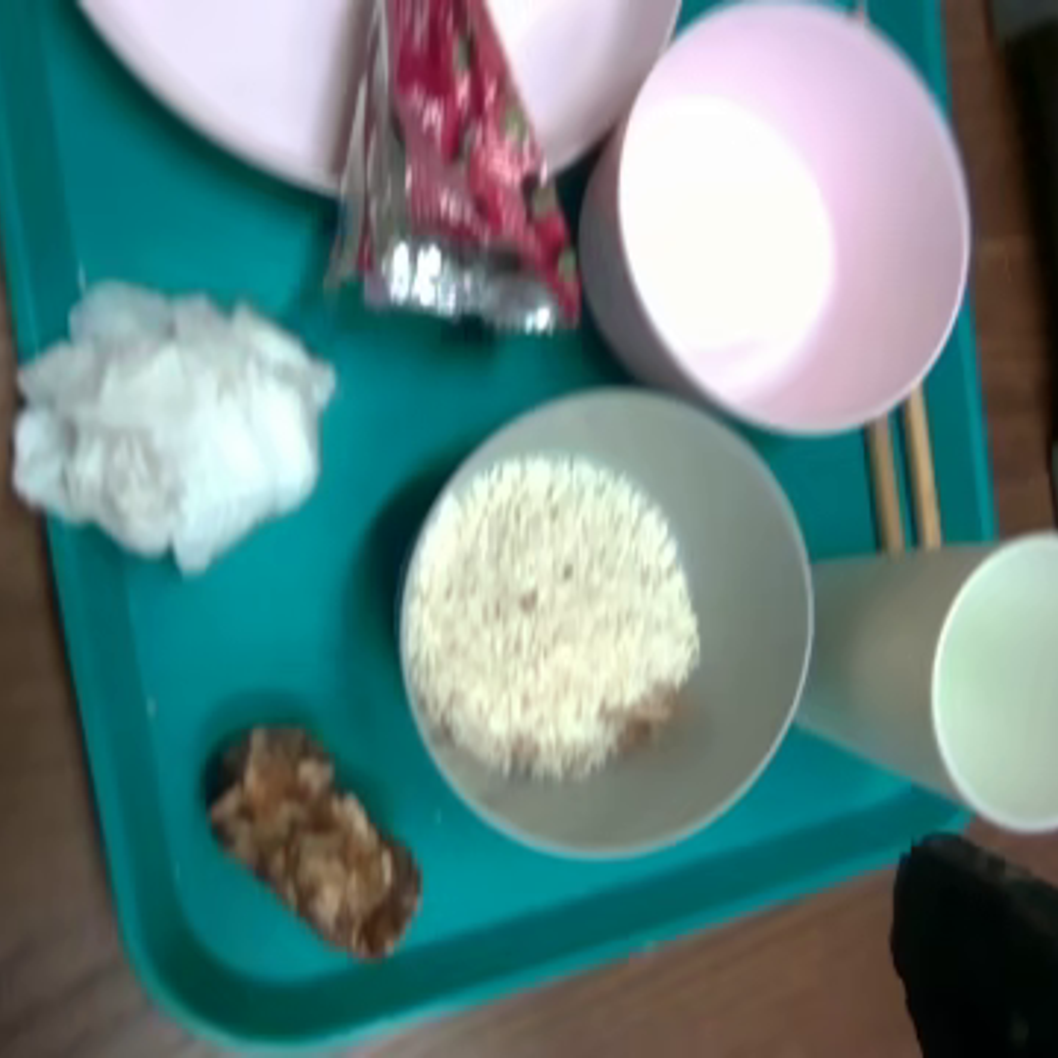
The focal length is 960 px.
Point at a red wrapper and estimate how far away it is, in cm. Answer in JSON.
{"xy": [456, 236], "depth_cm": 23.4}
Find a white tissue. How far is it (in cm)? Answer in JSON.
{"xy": [177, 398], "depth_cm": 22.5}
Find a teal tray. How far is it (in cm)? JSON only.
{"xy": [236, 648], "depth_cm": 26.5}
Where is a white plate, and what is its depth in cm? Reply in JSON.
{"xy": [242, 60], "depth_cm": 25.8}
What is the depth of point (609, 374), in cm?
29.9
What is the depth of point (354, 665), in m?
0.276
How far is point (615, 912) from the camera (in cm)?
29.7
